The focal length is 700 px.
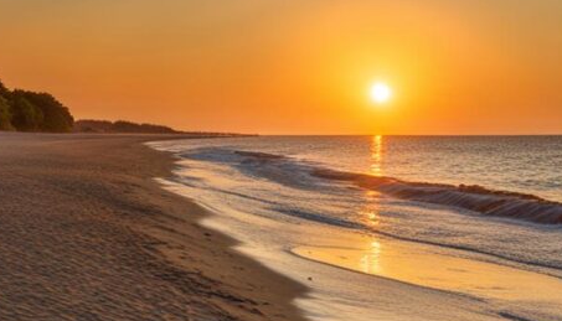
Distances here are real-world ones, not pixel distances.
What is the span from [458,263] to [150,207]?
27.3ft

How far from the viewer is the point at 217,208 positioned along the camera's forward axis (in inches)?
898

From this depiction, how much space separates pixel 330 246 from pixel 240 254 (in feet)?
11.3

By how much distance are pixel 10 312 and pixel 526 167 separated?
55085 mm

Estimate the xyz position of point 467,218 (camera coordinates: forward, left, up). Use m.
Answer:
(24.61, -5.84, -1.85)

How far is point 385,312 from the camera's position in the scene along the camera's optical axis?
1068 centimetres

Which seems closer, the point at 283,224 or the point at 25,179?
the point at 283,224

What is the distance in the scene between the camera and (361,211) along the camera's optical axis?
25.3m

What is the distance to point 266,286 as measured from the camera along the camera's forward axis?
37.1 feet

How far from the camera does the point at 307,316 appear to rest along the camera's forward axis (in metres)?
9.78

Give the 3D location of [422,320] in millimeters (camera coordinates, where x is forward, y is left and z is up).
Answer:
(10468, -1879, -2202)

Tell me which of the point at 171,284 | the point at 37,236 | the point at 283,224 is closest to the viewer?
the point at 171,284

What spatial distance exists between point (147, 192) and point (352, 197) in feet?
30.9

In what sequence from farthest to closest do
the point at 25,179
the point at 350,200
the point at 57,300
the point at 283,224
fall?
1. the point at 350,200
2. the point at 25,179
3. the point at 283,224
4. the point at 57,300

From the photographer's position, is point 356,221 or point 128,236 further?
point 356,221

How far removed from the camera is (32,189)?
68.5ft

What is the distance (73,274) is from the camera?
9.83 m

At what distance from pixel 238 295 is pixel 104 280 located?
1.93m

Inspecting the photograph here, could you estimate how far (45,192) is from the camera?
20208 millimetres

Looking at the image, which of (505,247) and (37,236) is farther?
(505,247)

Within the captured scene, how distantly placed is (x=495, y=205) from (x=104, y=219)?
52.1 feet

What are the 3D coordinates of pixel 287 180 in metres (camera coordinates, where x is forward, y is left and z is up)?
(38.83, -0.19, -1.05)

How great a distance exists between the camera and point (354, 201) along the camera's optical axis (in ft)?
94.0
